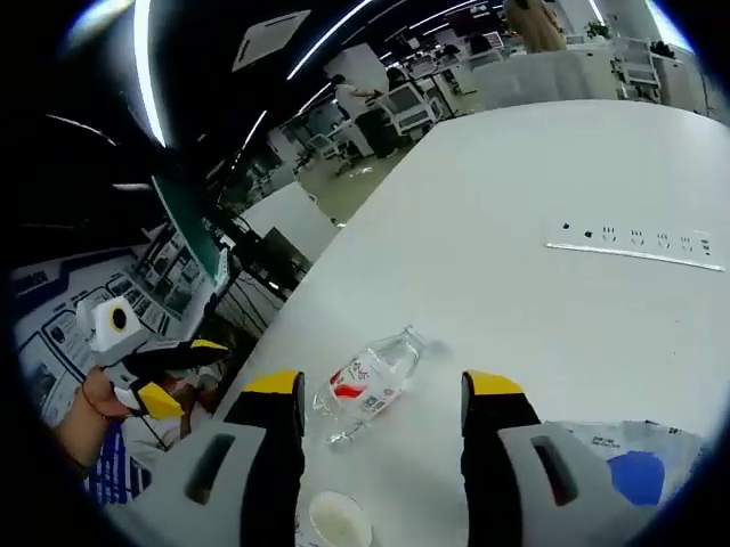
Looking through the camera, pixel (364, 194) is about 2.90 meters away.
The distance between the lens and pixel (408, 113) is 2.31 meters.
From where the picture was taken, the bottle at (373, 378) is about 0.20 meters away.
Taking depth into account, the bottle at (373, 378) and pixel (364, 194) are 2.88 meters apart.
